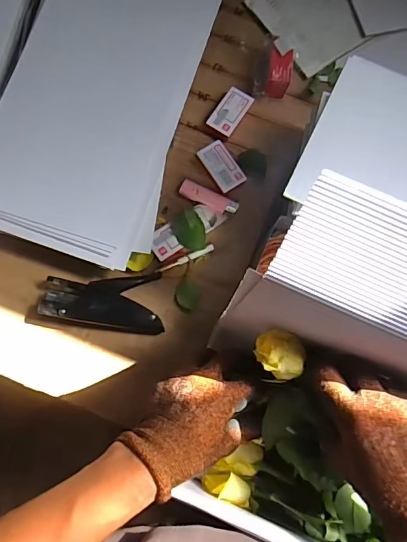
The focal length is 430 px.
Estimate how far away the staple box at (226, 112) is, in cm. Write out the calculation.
Edges: (243, 91), (216, 131)
True span ≈ 6.7 cm
Span in the image = √((243 − 216)² + (131 − 91)²) = 48 px
Depth = focal length × true span / span in the image = 430 × 6.7 / 48 = 60.0 cm
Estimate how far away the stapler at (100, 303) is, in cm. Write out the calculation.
Edges: (36, 314), (150, 310)
True span ≈ 14.4 cm
Span in the image = √((150 − 36)² + (314 − 310)²) = 114 px
Depth = focal length × true span / span in the image = 430 × 14.4 / 114 = 54.3 cm
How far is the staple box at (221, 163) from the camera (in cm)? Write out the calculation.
Edges: (207, 145), (236, 187)
True span ≈ 6.8 cm
Span in the image = √((236 − 207)² + (187 − 145)²) = 51 px
Depth = focal length × true span / span in the image = 430 × 6.8 / 51 = 57.3 cm
